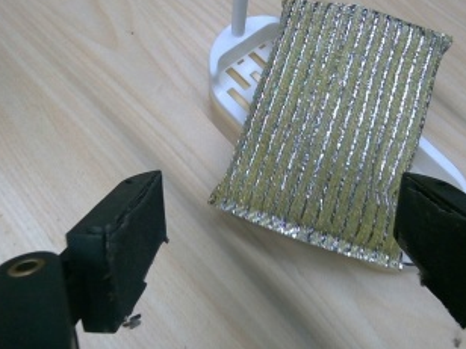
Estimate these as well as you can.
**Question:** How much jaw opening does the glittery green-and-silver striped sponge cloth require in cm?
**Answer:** 8.2

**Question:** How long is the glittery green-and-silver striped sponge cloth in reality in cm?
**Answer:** 12.0

